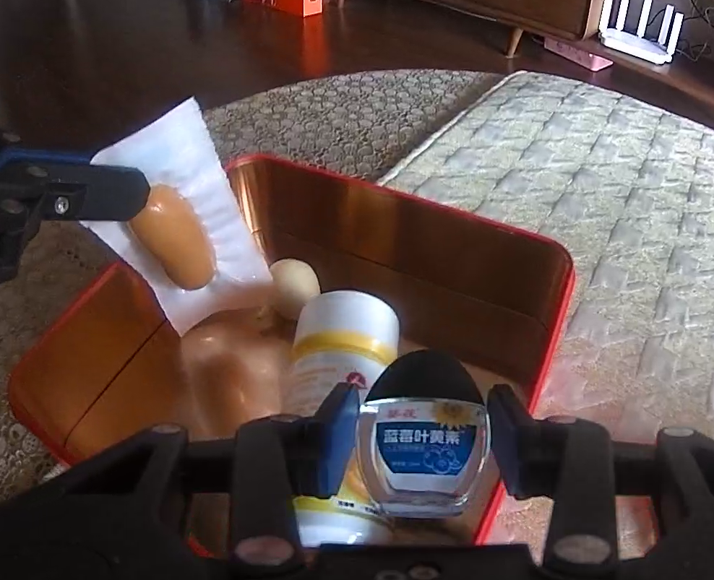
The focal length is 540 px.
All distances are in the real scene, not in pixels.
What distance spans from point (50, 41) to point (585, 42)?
2.471 meters

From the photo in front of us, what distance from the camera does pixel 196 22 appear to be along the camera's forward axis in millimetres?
2117

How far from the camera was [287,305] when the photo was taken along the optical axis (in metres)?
0.256

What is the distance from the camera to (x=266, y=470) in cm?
7.9

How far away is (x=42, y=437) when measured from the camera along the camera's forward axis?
0.550 feet

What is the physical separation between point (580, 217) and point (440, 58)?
5.051ft

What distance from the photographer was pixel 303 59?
1.731 meters

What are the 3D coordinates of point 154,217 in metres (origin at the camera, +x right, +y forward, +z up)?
(-0.070, 0.176, 0.024)

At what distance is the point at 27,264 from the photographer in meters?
0.330

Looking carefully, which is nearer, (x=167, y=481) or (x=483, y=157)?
(x=167, y=481)

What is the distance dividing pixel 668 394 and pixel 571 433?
196mm

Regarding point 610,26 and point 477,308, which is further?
point 610,26

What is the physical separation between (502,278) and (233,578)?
0.221m

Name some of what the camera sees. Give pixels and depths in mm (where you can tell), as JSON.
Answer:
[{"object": "white-and-yellow bottle", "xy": [343, 349], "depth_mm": 205}, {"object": "quilted mat", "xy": [690, 226], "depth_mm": 330}, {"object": "small glass bottle", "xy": [424, 446]}, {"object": "clear packet", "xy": [177, 204]}, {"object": "red box", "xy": [538, 313]}]

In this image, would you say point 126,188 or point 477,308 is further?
point 477,308

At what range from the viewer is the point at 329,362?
0.657ft

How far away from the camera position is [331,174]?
0.268m

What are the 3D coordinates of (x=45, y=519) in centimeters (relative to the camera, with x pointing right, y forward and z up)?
(-4.3, 5.9, -3.1)
